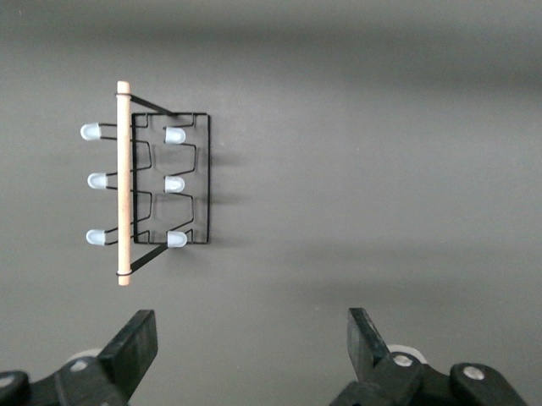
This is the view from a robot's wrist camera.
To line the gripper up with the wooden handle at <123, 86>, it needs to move 167 mm to the left.
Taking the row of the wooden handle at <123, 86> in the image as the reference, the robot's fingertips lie below it.
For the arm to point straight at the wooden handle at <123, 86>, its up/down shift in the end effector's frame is 184 mm up.
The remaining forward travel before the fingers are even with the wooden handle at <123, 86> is 236 mm.
